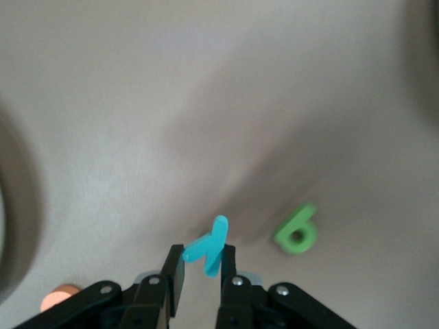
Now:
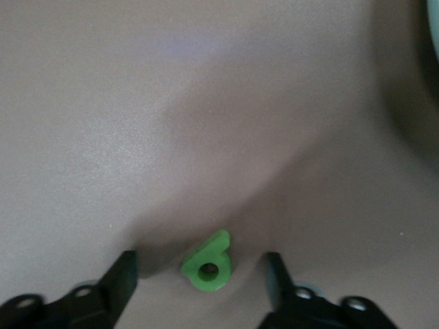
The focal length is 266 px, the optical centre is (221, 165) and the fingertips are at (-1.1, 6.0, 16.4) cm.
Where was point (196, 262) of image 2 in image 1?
[286, 231]
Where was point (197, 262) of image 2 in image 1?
[287, 231]
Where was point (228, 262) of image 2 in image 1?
[314, 226]
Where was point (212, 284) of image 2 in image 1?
[302, 246]
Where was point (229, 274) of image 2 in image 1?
[316, 236]
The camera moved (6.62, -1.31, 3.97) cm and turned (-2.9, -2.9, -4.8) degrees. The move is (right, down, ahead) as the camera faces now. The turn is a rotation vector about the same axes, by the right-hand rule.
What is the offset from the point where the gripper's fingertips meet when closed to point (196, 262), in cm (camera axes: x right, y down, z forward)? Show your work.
Same point in image 1: (286, 231)
Lens distortion: small
With the camera's turn undone = (286, 231) rotated by (2.9, 2.9, 4.8) degrees = (294, 223)
Parallax in x = 294 − 196 = 98 px
Pixels from centre = 294 − 221 = 73 px
Depth = (focal length × move right − pixels from centre × move ahead) / parallax = (266 × 6.62 − 73 × 3.97) / 98 = (1760.92 − 289.81) / 98 = 1471.11 / 98 = 15.0 cm
Right of the camera = (x − centre x) × depth / focal length = (196 − 221) × 15.0 / 266 = -1.4 cm
Down from the camera = (y − centre y) × depth / focal length = (262 − 165) × 15.0 / 266 = 5.5 cm
Offset = (right, down, depth) − fingertips = (-1.4, 5.5, 15.0) − (-1.1, 6.0, 16.4) = (-0.3, -0.5, -1.4) cm
Is that point where the fingertips would close? yes
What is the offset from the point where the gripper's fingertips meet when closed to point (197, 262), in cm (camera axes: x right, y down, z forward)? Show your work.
Same point in image 1: (287, 231)
Lens distortion: small
With the camera's turn undone = (287, 231) rotated by (2.9, 2.9, 4.8) degrees = (295, 224)
Parallax in x = 295 − 197 = 98 px
Pixels from centre = 295 − 221 = 74 px
Depth = (focal length × move right − pixels from centre × move ahead) / parallax = (266 × 6.62 − 74 × 3.97) / 98 = (1760.92 − 293.78) / 98 = 1467.14 / 98 = 15.0 cm
Right of the camera = (x − centre x) × depth / focal length = (197 − 221) × 15.0 / 266 = -1.4 cm
Down from the camera = (y − centre y) × depth / focal length = (262 − 165) × 15.0 / 266 = 5.5 cm
Offset = (right, down, depth) − fingertips = (-1.4, 5.5, 15.0) − (-1.1, 6.0, 16.4) = (-0.3, -0.5, -1.4) cm
Is that point where the fingertips would close? yes
